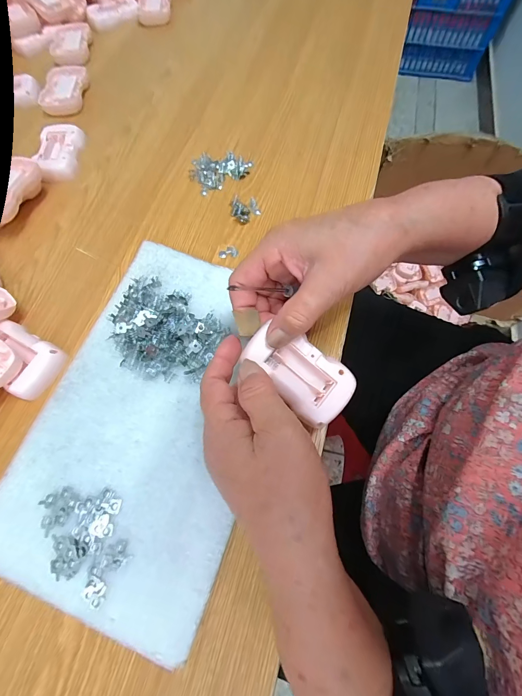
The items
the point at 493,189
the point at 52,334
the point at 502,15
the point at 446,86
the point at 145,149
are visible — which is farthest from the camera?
the point at 446,86

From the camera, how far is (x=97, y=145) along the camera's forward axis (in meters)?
0.408

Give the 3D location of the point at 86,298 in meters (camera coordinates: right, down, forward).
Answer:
(-0.182, -0.052, 0.320)

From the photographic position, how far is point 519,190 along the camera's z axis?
228 mm

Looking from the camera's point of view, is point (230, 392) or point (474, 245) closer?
point (230, 392)

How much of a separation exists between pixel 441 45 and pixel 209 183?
6.278 ft

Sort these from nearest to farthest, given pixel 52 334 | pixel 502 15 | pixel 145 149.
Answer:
pixel 52 334 < pixel 145 149 < pixel 502 15

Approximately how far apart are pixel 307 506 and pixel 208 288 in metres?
0.221

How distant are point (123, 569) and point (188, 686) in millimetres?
85

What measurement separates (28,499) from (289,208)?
0.373 meters

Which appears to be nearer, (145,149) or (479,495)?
(479,495)

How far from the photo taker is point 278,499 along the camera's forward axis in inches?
6.09

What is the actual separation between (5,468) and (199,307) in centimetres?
21.6

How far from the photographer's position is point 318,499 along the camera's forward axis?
158 mm

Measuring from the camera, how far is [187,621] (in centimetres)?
20.9

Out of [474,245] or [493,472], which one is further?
[474,245]

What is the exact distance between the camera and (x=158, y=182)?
0.382 metres

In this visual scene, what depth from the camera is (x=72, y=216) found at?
36.2 centimetres

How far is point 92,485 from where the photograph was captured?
0.243 metres

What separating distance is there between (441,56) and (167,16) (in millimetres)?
1700

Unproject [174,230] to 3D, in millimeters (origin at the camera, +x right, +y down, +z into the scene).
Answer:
(-98, -134, 348)

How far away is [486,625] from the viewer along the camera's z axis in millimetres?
176

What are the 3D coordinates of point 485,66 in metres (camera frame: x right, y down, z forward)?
(1.113, -1.395, 1.518)
